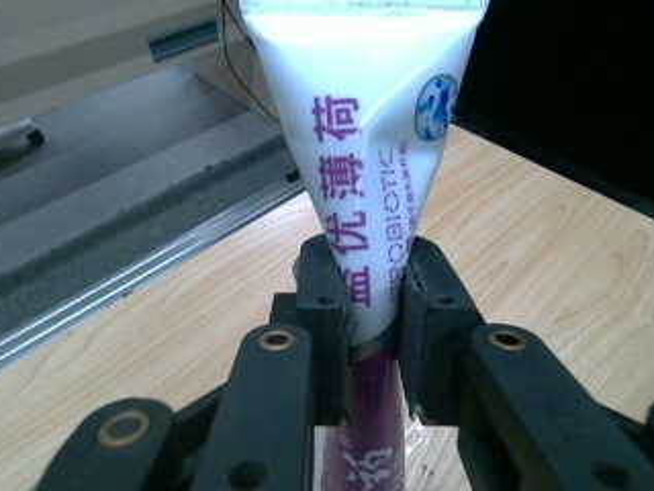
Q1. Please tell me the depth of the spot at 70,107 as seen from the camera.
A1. 69 in

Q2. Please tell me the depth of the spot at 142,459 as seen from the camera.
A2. 2 in

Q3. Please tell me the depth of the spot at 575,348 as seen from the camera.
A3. 12 in

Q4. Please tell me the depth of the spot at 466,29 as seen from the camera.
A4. 3 in

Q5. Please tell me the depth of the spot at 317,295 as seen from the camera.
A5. 3 in

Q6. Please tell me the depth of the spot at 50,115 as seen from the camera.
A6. 67 in

